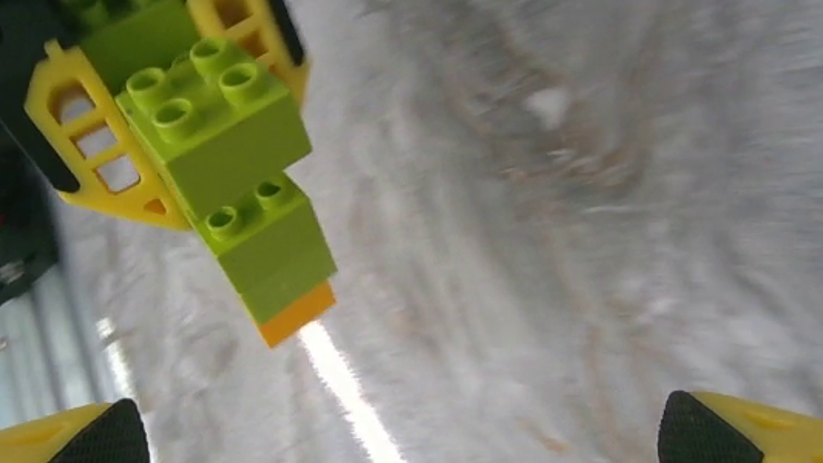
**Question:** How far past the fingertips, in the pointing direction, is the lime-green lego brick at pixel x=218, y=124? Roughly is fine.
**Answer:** 0.05 metres in the pointing direction.

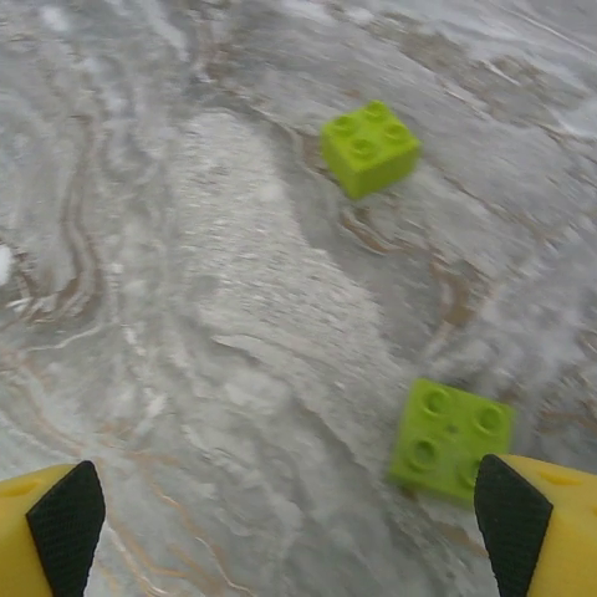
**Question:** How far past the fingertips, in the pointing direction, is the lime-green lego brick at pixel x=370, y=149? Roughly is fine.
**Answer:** 0.14 metres in the pointing direction.

